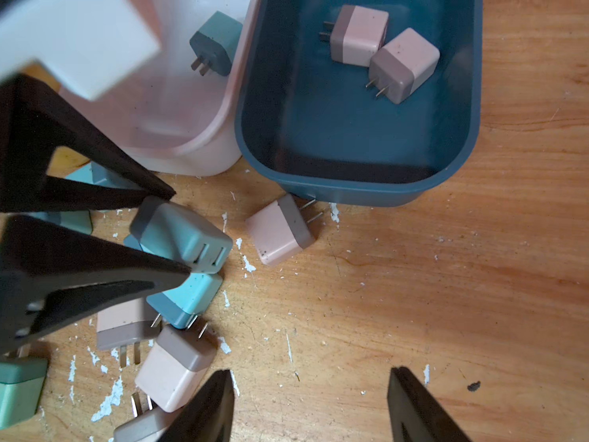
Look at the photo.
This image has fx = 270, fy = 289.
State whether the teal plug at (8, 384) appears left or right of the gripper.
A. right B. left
B. left

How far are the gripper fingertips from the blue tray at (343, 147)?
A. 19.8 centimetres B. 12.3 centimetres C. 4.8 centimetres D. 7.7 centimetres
A. 19.8 centimetres

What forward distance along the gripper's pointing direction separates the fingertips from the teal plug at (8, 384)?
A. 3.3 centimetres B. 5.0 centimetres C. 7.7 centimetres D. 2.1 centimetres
C. 7.7 centimetres

